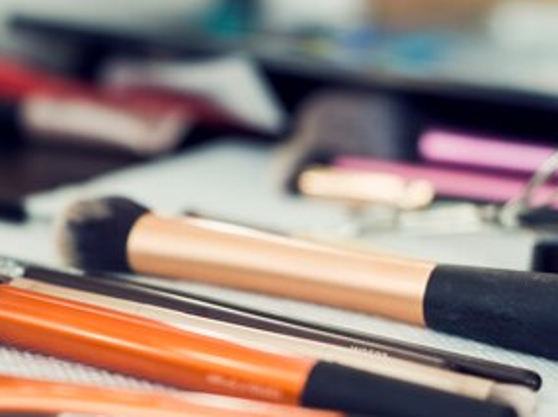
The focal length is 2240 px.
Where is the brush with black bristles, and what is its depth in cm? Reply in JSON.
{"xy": [164, 404], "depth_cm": 40.9}
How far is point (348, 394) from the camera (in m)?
0.418
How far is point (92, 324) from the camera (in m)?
0.450
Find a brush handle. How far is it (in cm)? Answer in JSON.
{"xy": [215, 363], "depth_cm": 43.4}
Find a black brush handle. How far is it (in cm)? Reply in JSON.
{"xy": [285, 324], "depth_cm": 46.4}
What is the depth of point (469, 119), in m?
0.646
